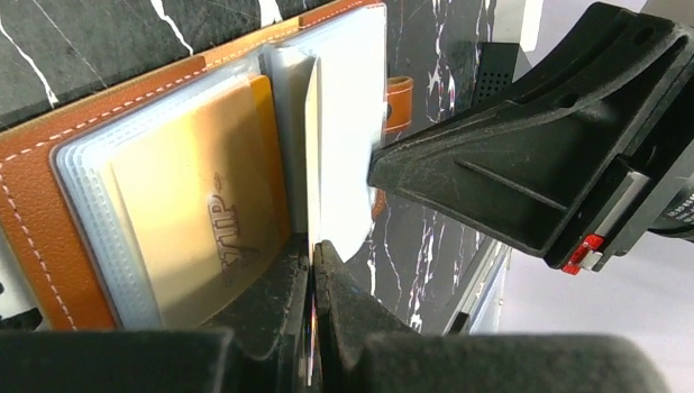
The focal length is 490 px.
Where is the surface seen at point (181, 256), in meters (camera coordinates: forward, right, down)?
(0.116, -0.040, 0.015)

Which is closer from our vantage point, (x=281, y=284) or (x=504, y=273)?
(x=281, y=284)

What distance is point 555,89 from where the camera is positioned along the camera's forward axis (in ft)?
0.635

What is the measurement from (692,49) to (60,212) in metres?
0.202

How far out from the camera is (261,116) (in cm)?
13.2

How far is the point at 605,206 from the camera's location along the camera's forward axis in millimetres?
191

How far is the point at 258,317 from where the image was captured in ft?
0.280

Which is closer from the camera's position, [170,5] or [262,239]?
[170,5]

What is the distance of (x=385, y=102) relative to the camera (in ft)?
0.664

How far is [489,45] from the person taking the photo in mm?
361

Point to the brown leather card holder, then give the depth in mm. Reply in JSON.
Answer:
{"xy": [20, 209], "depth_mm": 84}

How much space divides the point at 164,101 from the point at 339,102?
73 millimetres

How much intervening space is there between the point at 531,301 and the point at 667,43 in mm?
555

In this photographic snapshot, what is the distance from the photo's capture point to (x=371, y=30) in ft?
0.576

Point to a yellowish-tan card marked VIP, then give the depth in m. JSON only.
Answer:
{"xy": [189, 209], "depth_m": 0.115}

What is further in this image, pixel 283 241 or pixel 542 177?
pixel 542 177

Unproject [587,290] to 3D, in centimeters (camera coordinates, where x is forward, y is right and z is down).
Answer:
(62.5, 30.1, 11.7)

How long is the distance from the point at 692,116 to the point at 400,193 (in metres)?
0.110

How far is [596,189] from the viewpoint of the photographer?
195 mm
